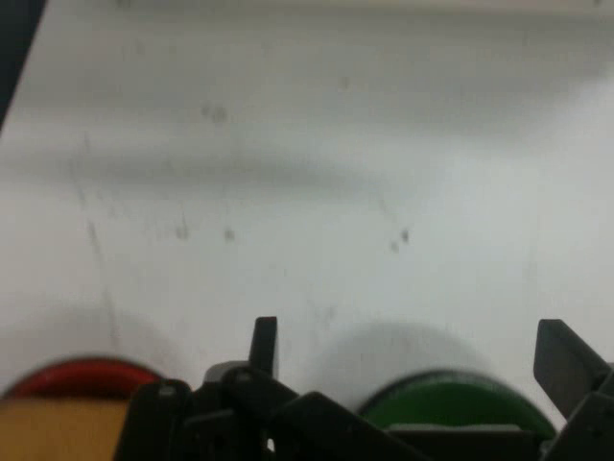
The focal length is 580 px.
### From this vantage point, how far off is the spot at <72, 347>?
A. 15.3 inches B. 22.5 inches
A

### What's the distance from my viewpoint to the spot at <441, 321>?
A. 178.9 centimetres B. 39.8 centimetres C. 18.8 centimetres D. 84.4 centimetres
B

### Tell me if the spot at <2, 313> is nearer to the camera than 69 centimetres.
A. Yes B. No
A

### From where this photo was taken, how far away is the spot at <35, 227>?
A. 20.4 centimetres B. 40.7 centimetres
B

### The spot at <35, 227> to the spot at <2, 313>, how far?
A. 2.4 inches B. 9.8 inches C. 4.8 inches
A

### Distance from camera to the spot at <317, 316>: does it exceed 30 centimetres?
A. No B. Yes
B

